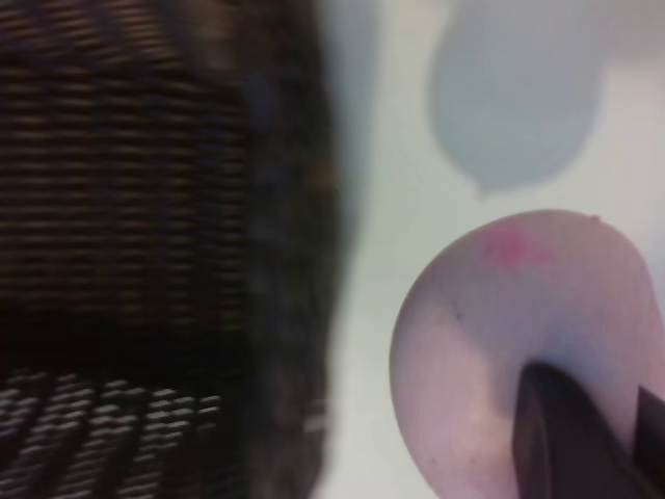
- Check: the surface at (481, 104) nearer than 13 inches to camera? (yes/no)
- yes
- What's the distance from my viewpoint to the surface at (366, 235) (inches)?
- 9.0 inches
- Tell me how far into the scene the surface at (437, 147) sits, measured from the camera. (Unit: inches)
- 8.9 inches
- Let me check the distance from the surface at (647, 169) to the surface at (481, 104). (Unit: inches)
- 2.9 inches
